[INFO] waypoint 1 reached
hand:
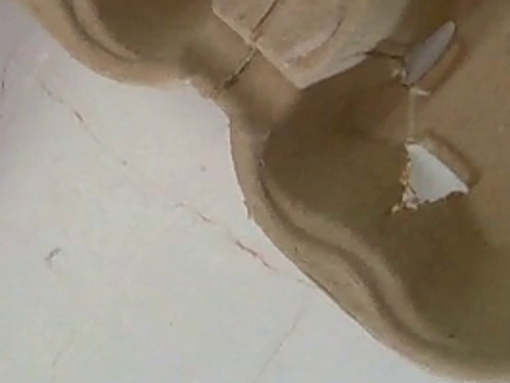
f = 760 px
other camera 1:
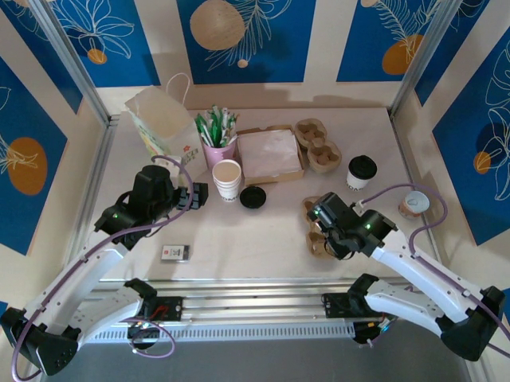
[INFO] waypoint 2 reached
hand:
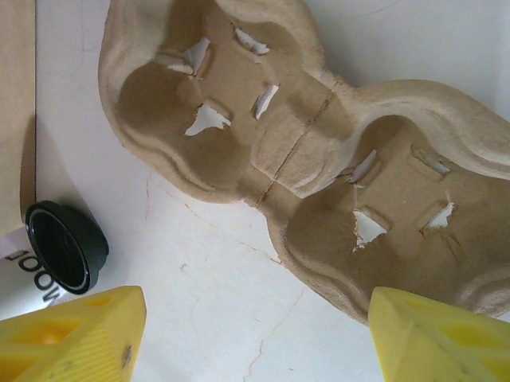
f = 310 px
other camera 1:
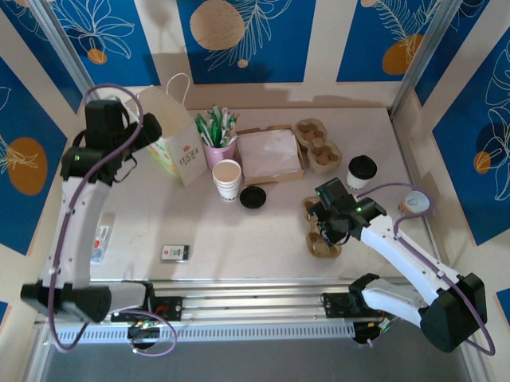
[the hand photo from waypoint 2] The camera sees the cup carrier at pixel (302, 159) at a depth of 13.2 centimeters.
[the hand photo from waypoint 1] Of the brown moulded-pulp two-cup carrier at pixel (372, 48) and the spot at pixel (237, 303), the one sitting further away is the spot at pixel (237, 303).
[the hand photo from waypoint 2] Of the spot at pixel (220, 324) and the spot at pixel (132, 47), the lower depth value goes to the spot at pixel (132, 47).
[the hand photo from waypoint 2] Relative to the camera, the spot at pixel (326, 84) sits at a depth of 12.1 centimeters.
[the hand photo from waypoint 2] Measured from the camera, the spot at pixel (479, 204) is 14.6 centimeters away.
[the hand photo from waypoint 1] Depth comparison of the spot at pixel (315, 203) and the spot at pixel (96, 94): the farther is the spot at pixel (96, 94).
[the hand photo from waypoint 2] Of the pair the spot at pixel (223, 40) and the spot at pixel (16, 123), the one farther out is the spot at pixel (16, 123).
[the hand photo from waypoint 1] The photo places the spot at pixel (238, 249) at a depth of 25.1 centimeters.
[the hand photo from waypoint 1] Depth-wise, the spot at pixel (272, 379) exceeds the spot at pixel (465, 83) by 5.9 centimeters.
